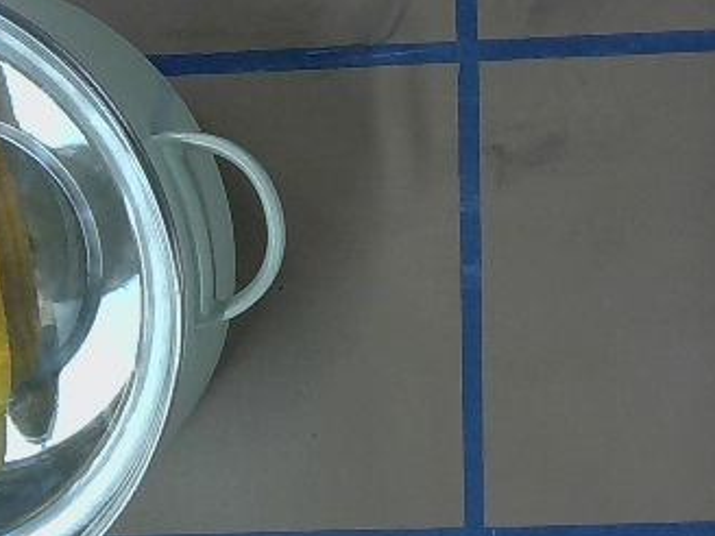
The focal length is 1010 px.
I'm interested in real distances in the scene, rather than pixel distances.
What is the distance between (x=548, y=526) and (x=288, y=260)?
7.27 inches

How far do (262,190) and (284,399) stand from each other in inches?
6.49

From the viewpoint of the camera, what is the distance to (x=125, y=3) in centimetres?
46.3

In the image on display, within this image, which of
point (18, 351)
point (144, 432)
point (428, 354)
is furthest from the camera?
point (428, 354)

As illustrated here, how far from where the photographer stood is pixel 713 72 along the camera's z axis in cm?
46.6

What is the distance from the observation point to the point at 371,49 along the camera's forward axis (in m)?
0.466

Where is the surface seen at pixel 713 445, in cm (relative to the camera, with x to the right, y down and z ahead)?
(17.3, 8.6, 49.8)

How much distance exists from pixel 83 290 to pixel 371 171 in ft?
0.471

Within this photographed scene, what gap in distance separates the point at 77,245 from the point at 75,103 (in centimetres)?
10.8

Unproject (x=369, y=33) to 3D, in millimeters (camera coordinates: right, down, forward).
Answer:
(6, -109, 465)

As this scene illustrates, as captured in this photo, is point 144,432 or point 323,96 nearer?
point 144,432

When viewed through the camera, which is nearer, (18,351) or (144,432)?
(144,432)

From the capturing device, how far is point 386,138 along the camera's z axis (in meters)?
0.473

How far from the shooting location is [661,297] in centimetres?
48.5

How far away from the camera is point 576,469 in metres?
0.501

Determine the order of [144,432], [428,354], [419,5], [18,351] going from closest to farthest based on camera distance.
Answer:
[144,432] < [18,351] < [419,5] < [428,354]

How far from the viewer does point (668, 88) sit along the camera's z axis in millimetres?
468

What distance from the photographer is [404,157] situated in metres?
0.475

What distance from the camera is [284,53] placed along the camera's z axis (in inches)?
18.38

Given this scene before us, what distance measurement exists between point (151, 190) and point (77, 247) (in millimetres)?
108

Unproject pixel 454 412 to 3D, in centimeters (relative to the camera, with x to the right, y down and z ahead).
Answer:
(4.7, 7.1, 49.7)

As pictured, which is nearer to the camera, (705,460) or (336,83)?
(336,83)

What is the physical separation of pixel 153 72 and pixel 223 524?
23.1 cm
